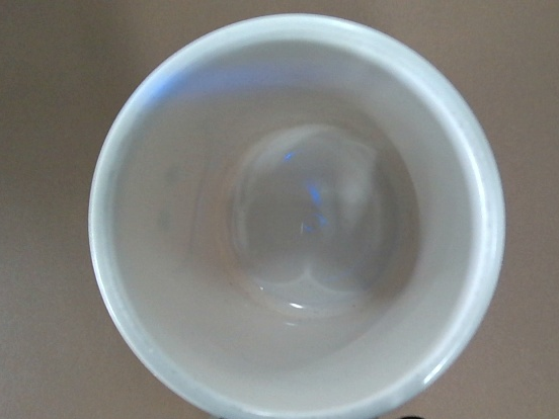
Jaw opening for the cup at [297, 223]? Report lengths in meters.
0.103 metres.
